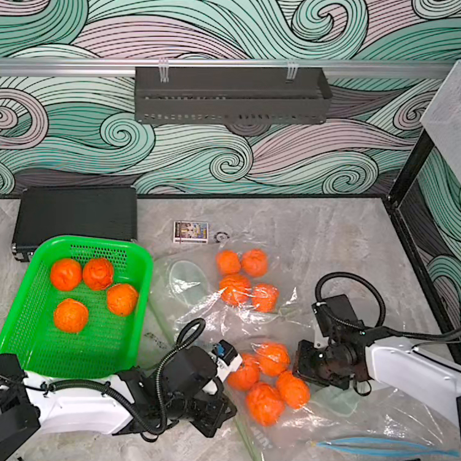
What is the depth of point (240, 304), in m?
0.963
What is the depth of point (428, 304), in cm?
103.0
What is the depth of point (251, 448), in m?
0.770
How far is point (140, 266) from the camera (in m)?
0.987
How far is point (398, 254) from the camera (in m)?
1.116
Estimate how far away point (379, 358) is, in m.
0.631
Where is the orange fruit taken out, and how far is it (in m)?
(67, 273), 0.987 m
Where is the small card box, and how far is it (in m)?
(185, 232), 1.135 m
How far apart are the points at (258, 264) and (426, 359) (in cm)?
49.2
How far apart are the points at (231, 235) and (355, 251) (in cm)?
31.2
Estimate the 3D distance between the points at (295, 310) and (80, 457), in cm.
53.2
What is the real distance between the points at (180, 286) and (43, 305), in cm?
31.1
